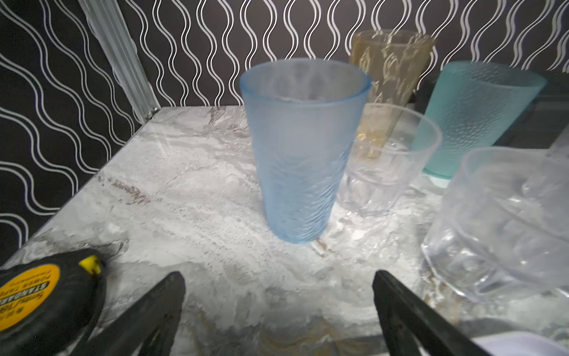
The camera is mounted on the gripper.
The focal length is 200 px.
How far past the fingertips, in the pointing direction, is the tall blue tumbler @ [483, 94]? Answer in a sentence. The approach-axis offset between the TCP and the tall blue tumbler @ [483, 94] is 5.2 in.
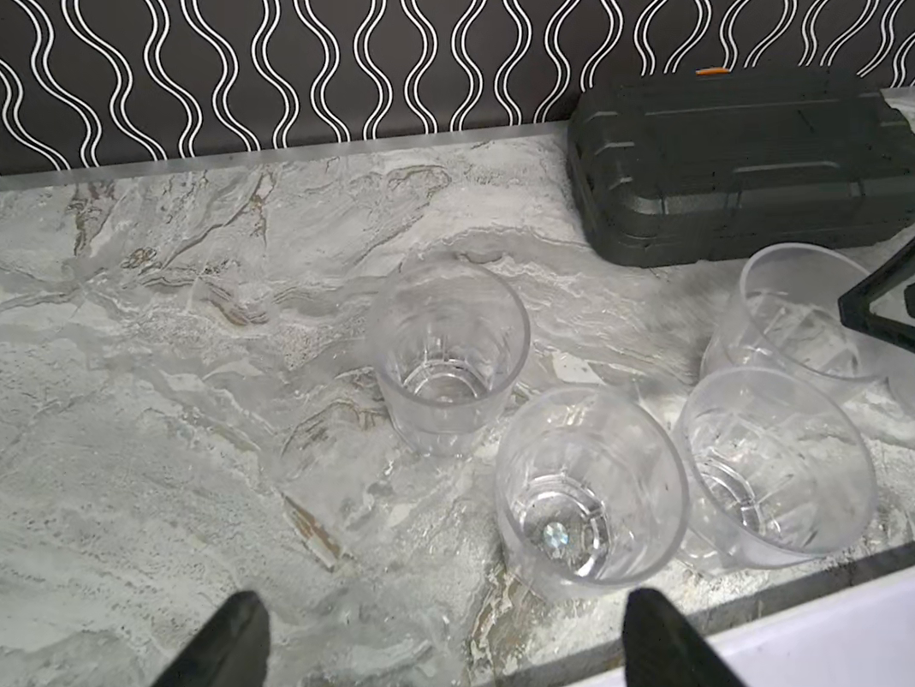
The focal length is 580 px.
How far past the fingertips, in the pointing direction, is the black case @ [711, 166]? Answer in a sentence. The approach-axis offset between the TCP and the black case @ [711, 166] is 12.9 in.
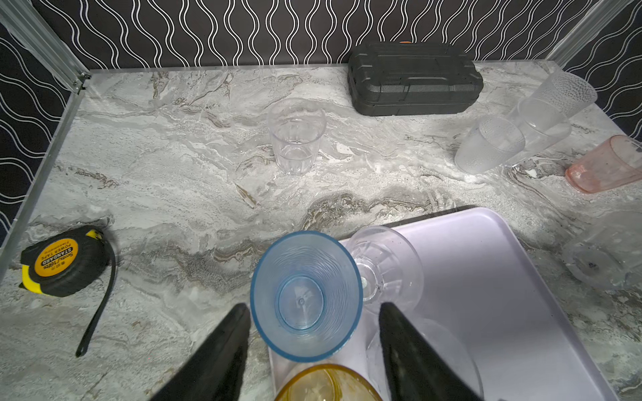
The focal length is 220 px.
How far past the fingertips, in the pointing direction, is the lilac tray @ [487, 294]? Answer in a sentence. The approach-axis offset between the TCP and the lilac tray @ [487, 294] is 6.0 in.
